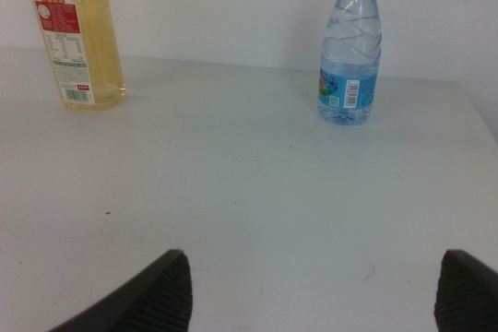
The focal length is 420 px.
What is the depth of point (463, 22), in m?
0.569
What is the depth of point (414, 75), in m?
0.615
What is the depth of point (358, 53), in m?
0.441
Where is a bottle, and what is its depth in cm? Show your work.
Pixel: (351, 46)
Endpoints: (321, 57), (378, 65)
Apparent size = √((378 − 321)² + (65 − 57)²) = 58 px
Real size ≈ 6.4 cm
Depth = focal length × real size / apparent size = 420 × 6.4 / 58 = 46.3 cm
